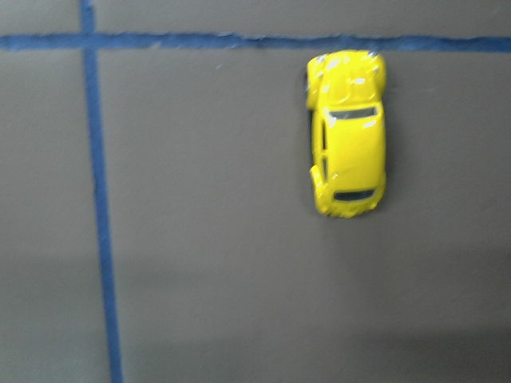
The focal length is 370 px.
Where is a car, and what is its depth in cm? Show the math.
Pixel: (346, 80)
Edge pixels: (346, 50), (346, 217)
Size in the image = 217 − 50 = 167 px
True size ≈ 10.7 cm
Depth = focal length × true size / size in the image = 370 × 10.7 / 167 = 23.7 cm
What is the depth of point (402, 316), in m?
0.29
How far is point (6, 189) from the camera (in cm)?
26.9
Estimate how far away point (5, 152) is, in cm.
26.3
